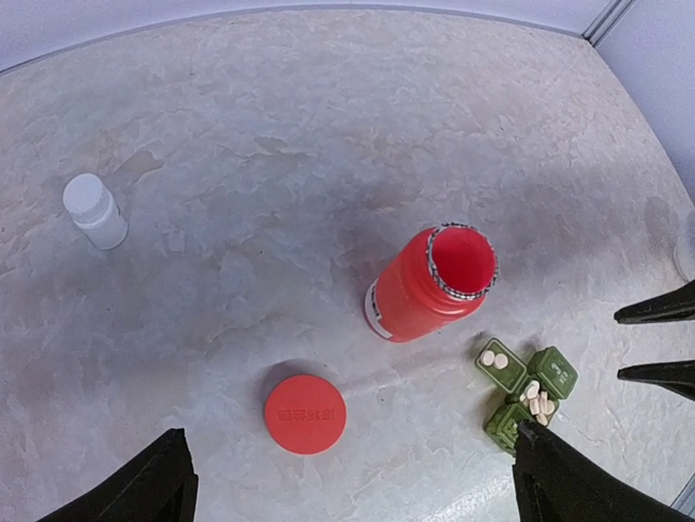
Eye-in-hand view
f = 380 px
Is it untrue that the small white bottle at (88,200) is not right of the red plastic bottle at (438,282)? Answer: no
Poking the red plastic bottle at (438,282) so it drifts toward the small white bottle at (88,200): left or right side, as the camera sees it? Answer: right
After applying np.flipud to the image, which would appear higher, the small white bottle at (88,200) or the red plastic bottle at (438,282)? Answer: the red plastic bottle
